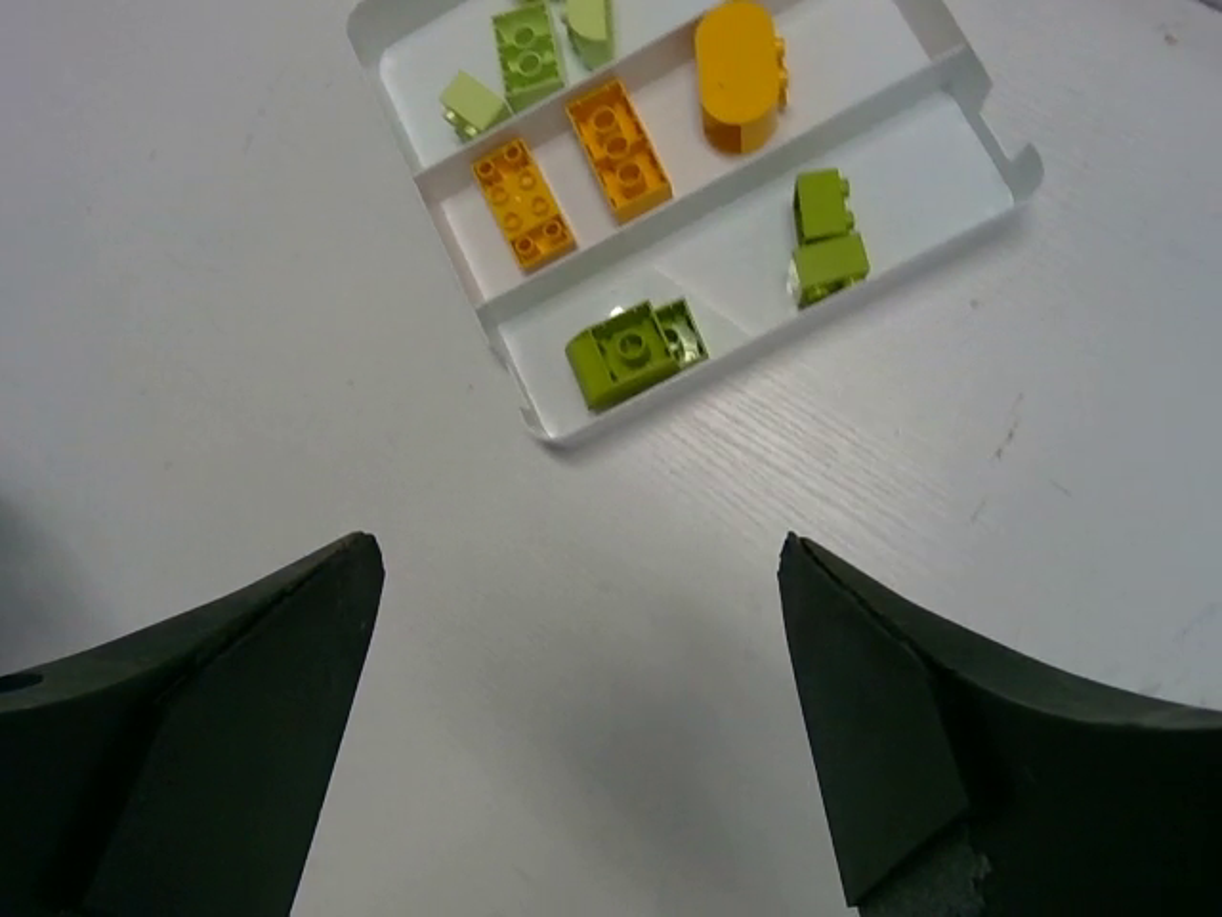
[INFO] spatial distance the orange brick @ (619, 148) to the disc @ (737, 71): 2.7 inches
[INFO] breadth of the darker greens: 1.5 inches
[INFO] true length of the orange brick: 2.8 inches
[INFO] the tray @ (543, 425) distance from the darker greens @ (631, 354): 2.6 inches
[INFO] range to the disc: 14.1 inches
